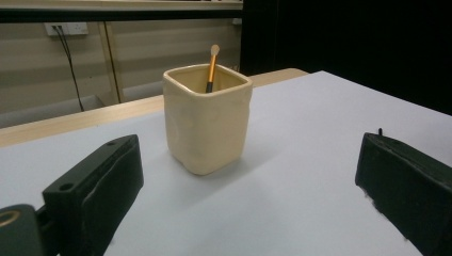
real length of the beige cup at (206,116) ... 5.4 inches
range to the makeup brush at (215,48) ... 11.6 inches
distance camera to the beige cup at (206,116) ... 9.0 inches
grip width for the beige cup at (206,116) ... 3.8 inches
Distance (the beige cup at (206,116), the makeup brush at (215,48)) ... 4.4 inches
